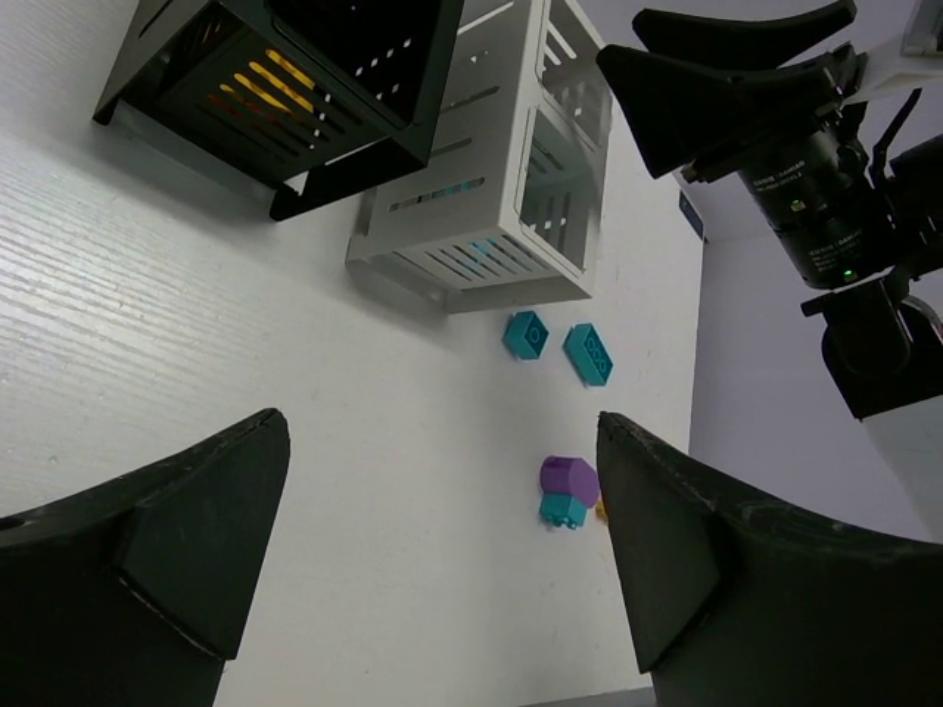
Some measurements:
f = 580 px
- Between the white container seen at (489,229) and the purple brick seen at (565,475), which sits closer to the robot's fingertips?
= white container
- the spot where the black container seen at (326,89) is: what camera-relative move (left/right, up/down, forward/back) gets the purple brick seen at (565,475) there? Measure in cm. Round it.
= left: 15, up: 22, back: 31
